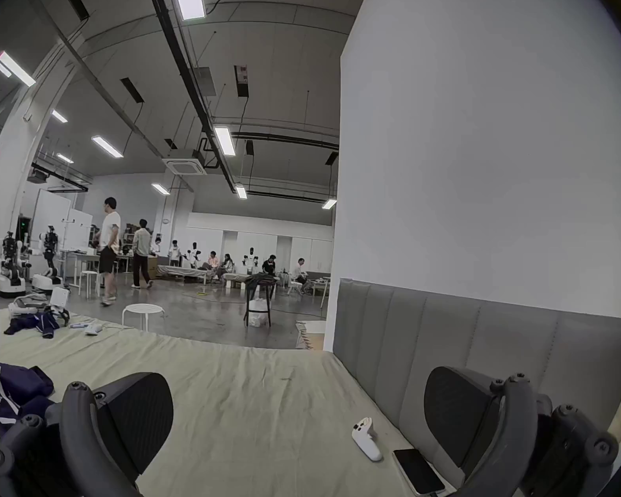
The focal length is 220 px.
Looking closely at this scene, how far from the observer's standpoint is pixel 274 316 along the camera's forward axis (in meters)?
3.92

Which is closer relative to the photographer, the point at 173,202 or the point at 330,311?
the point at 330,311

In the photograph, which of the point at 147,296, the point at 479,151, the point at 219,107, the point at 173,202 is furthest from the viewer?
the point at 173,202

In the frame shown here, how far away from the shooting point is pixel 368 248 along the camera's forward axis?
3.257 feet

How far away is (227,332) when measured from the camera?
8.517ft

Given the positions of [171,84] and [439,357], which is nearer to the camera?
[439,357]

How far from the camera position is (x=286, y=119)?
19.065 feet

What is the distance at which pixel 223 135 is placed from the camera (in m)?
3.99

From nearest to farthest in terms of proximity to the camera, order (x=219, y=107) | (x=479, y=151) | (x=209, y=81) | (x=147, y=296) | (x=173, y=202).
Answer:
(x=479, y=151)
(x=147, y=296)
(x=209, y=81)
(x=219, y=107)
(x=173, y=202)

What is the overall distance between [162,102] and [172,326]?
6087 mm

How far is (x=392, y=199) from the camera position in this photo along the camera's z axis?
32.16 inches

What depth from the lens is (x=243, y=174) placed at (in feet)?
26.96

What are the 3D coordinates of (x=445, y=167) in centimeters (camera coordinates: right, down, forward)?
(36.5, -22.1, 51.4)

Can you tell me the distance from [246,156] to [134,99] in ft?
14.48

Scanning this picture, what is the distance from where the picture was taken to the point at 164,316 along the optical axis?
2.71 metres

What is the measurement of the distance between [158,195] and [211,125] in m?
4.62

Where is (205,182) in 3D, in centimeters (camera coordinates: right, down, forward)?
(-378.9, -245.5, 740.0)

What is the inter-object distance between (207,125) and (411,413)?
5140 mm

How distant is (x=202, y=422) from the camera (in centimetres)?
39.6

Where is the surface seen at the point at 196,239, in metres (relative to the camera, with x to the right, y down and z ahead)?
(-3.848, -0.345, 6.957)

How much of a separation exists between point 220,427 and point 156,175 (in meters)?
9.29

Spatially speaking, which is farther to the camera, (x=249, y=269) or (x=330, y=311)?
(x=249, y=269)

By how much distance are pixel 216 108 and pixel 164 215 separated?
4163 millimetres
